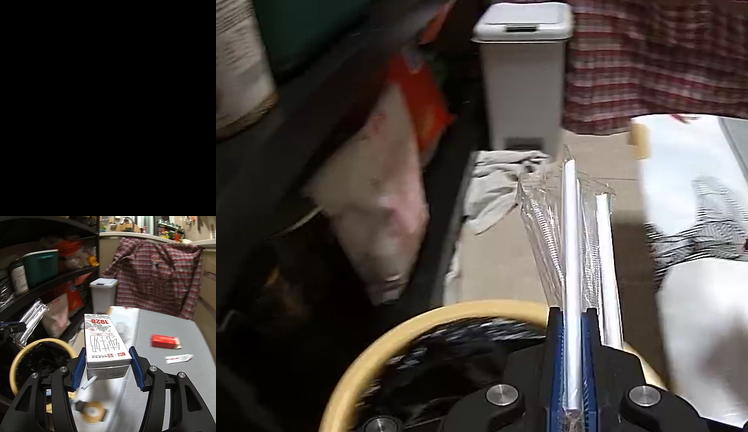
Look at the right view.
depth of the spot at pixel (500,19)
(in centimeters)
72.3cm
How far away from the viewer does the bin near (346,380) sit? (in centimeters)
29.1cm
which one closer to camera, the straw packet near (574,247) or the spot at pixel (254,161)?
the straw packet near (574,247)
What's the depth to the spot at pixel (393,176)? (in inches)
20.5in
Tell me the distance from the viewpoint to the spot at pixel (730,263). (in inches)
11.2in
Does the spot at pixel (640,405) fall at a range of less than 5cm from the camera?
no
